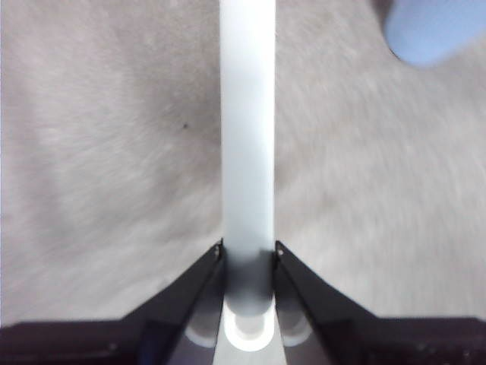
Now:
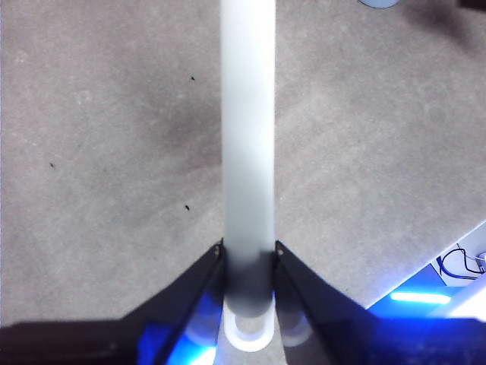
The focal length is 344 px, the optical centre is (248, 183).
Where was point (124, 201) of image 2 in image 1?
[86, 271]
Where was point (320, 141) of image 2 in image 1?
[331, 219]
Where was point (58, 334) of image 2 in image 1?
on the gripper
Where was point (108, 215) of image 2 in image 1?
[63, 288]
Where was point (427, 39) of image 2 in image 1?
[467, 107]
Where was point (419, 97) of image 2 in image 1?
[453, 177]
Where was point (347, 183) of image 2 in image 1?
[358, 275]
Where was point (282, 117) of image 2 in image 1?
[289, 184]
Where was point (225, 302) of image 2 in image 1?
moved
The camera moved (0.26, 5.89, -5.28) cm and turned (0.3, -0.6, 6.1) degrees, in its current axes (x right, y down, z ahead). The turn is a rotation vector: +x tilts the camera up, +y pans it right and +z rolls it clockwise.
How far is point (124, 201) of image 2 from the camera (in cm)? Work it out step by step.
In image 1: (86, 271)
Lens distortion: small
Without the rotation = (86, 271) rotated by (-0.3, 0.6, -6.1) degrees = (100, 289)
Parallax in y = 289 - 201 = 88 px
Pixels from centre = 289 - 183 = 106 px
Depth = (focal length * move down - pixels from centre * move ahead) / parallax = (344 * 5.89 - 106 * (-5.28)) / 88 = (2026.16 - (-559.68)) / 88 = 2585.84 / 88 = 29.4 cm
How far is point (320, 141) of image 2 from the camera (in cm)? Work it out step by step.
In image 1: (331, 219)
Lens distortion: small
Without the rotation = (331, 219) rotated by (-0.3, 0.6, -6.1) degrees = (338, 212)
Parallax in y = 212 - 141 = 71 px
Pixels from centre = 212 - 183 = 29 px
Depth = (focal length * move down - pixels from centre * move ahead) / parallax = (344 * 5.89 - 29 * (-5.28)) / 71 = (2026.16 - (-153.12)) / 71 = 2179.28 / 71 = 30.7 cm
